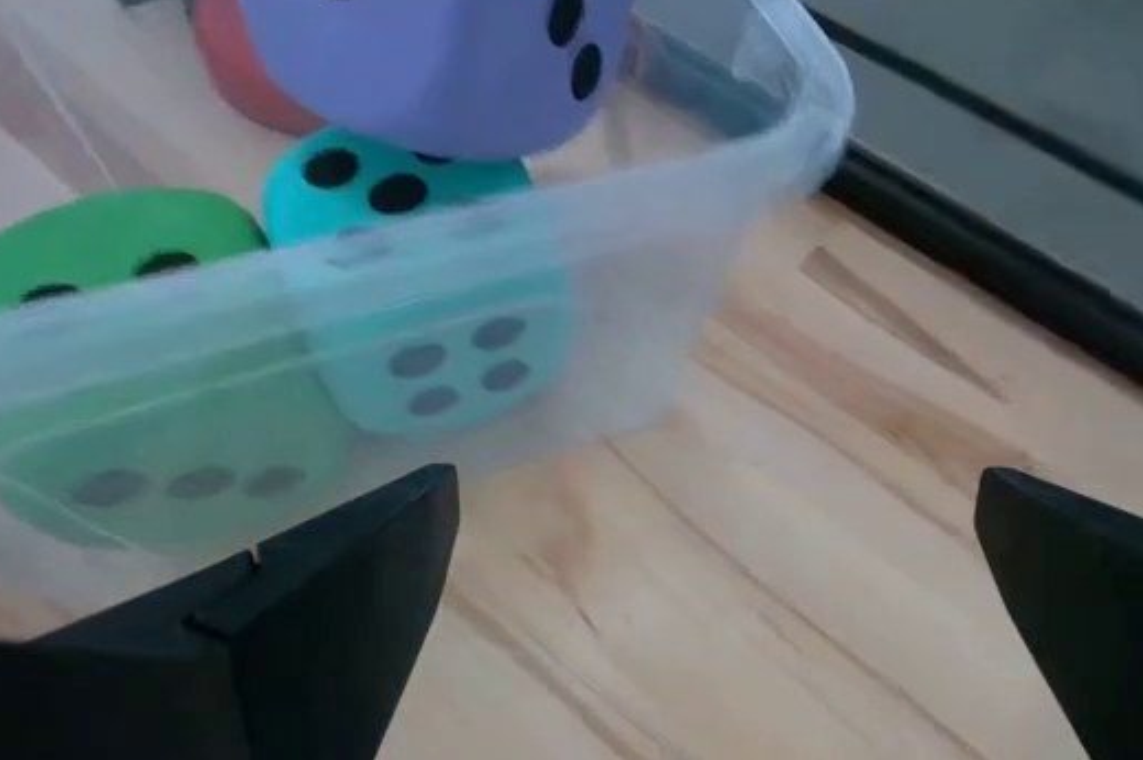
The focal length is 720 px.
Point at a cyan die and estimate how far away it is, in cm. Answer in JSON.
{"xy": [436, 361], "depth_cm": 16.9}
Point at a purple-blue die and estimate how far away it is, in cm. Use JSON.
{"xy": [456, 62], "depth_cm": 16.8}
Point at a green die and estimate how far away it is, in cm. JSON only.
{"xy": [176, 460], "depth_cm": 16.8}
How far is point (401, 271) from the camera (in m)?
0.120
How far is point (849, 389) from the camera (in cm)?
29.2
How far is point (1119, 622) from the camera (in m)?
0.078
